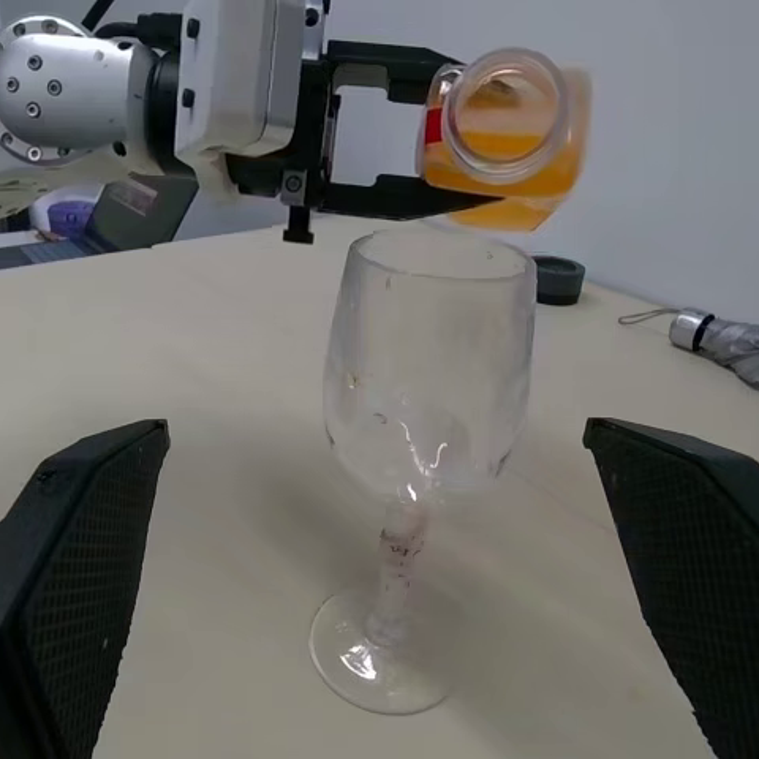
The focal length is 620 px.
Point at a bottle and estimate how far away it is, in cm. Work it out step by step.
Position in the image: (506, 117)
Opposite edges: (423, 125), (584, 152)
Span in the image = sqrt((584 - 423)^2 + (152 - 125)^2) = 163 px
Real span ≈ 5.8 cm
Depth = focal length * real span / span in the image = 620 * 5.8 / 163 = 22.1 cm
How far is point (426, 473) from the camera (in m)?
0.21
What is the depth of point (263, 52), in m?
0.20
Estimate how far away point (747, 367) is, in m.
0.51
